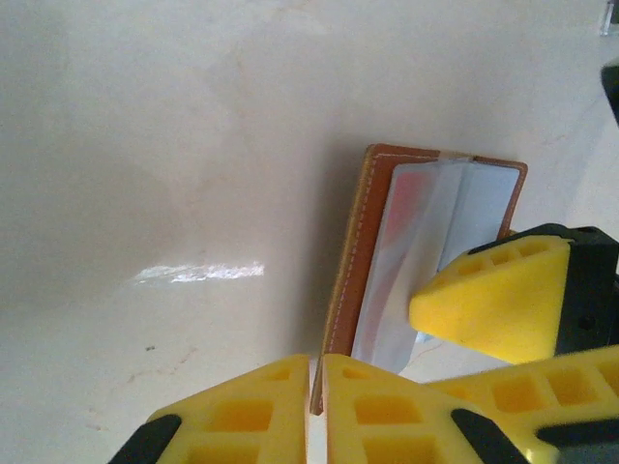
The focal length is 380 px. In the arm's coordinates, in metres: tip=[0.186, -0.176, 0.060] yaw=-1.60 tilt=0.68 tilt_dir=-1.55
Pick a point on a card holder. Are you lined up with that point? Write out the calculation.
Card holder: at (356, 251)
Spot straight below the gripper: (227, 293)
Offset right in the image ~ 0.038 m
Offset up in the image ~ 0.011 m
Image right, in the arm's axes = (cos(yaw), sin(yaw)) = (cos(-1.60), sin(-1.60)) = (-0.029, -1.000)
Image up, in the arm's axes = (-sin(yaw), cos(yaw)) = (1.000, -0.029)
Move = offset right * image right + offset up * image up = 0.038 * (-0.029, -1.000) + 0.011 * (1.000, -0.029) = (0.010, -0.038) m
New position = tip + move = (0.186, -0.176) + (0.010, -0.038) = (0.196, -0.214) m
Distance to move = sqrt(0.010**2 + (-0.038)**2) = 0.039 m
Lined up (within 0.02 m)? 0.039 >= 0.02, so no
